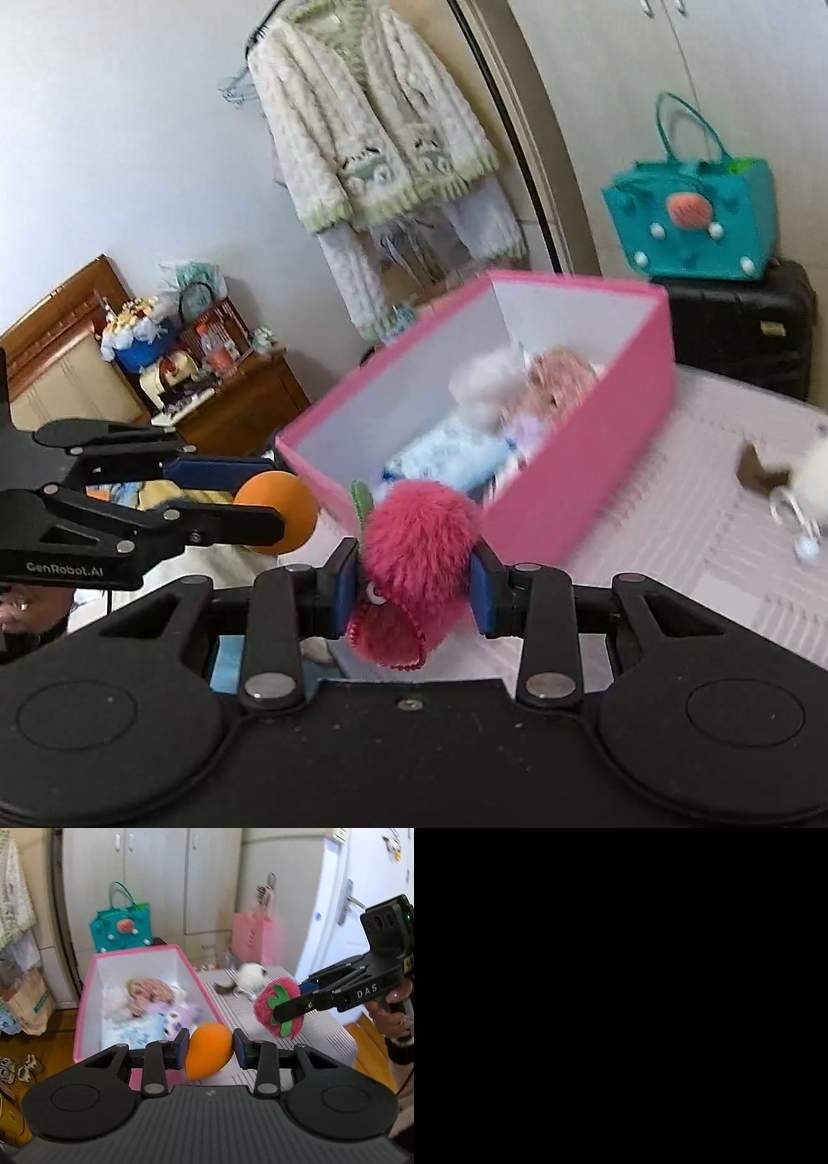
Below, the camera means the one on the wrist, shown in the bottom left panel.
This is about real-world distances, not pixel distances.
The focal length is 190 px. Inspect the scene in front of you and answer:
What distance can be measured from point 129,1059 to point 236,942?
43.11 inches

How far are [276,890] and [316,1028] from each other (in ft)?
2.387

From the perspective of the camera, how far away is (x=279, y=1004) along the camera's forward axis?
0.184 meters

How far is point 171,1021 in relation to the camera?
1.109 feet

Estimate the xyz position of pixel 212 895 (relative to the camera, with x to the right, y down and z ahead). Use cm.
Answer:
(2.1, -58.2, 111.8)

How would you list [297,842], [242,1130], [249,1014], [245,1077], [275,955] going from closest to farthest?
1. [242,1130]
2. [245,1077]
3. [249,1014]
4. [297,842]
5. [275,955]

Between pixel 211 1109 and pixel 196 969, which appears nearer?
pixel 211 1109

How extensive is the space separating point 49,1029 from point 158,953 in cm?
124.3

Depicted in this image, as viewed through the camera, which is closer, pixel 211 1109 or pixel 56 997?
pixel 211 1109

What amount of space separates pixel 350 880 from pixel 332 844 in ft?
0.634

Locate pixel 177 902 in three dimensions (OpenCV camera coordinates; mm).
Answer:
(-191, -507, 1056)

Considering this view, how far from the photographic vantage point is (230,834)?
35.60 inches

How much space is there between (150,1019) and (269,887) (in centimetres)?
87.1

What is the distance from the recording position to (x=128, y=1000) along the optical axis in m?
0.377

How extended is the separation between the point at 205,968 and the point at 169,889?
615mm

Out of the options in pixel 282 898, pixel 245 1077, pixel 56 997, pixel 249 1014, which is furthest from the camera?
pixel 56 997

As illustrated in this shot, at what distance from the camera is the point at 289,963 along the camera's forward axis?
84.7 cm

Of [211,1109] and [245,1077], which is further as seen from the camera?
[245,1077]

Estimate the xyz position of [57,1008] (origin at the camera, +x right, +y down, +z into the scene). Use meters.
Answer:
(-1.183, 0.160, 1.148)

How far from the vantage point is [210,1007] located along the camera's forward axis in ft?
0.973

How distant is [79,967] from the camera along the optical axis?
39.74 inches

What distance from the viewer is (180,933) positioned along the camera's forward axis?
118.7 centimetres

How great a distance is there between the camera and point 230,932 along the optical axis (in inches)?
52.71
